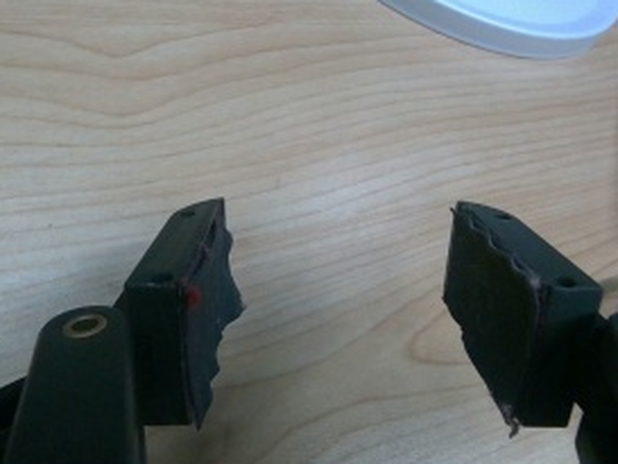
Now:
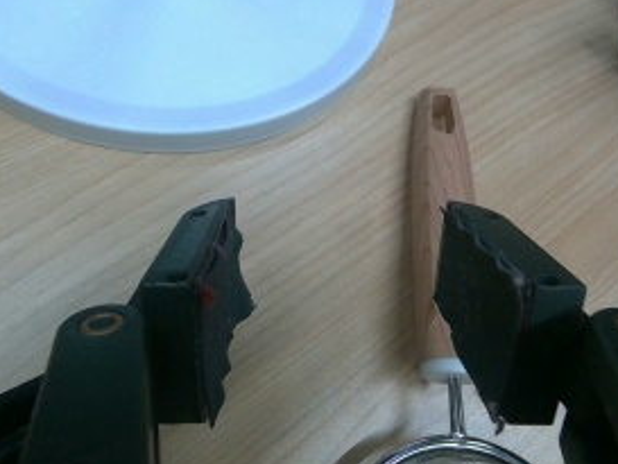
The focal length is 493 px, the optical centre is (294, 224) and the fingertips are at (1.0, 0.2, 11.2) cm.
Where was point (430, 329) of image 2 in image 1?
out of view
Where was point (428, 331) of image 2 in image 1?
out of view
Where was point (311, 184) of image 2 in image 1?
[558, 97]
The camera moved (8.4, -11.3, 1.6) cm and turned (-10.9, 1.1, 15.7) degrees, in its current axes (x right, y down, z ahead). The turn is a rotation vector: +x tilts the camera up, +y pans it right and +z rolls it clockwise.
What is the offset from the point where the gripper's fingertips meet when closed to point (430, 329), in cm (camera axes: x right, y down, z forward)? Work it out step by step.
Match in image 1: out of view, so can't triangulate
Depth ≈ 15.4 cm
Right of the camera = (x − centre x) × depth ÷ focal length = (430 − 294) × 15.4 ÷ 493 = 4.2 cm
Down from the camera = (y − centre y) × depth ÷ focal length = (329 − 224) × 15.4 ÷ 493 = 3.3 cm
Offset = (right, down, depth) − fingertips = (4.2, 3.3, 15.4) − (1.0, 0.2, 11.2) = (3.2, 3.1, 4.2) cm
If I closed now, would that point be between the fingertips? no
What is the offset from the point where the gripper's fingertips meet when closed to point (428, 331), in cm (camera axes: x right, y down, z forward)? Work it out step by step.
Match in image 1: out of view, so can't triangulate
Depth ≈ 15.4 cm
Right of the camera = (x − centre x) × depth ÷ focal length = (428 − 294) × 15.4 ÷ 493 = 4.2 cm
Down from the camera = (y − centre y) × depth ÷ focal length = (331 − 224) × 15.4 ÷ 493 = 3.3 cm
Offset = (right, down, depth) − fingertips = (4.2, 3.3, 15.4) − (1.0, 0.2, 11.2) = (3.2, 3.1, 4.2) cm
If I closed now, would that point be between the fingertips? no
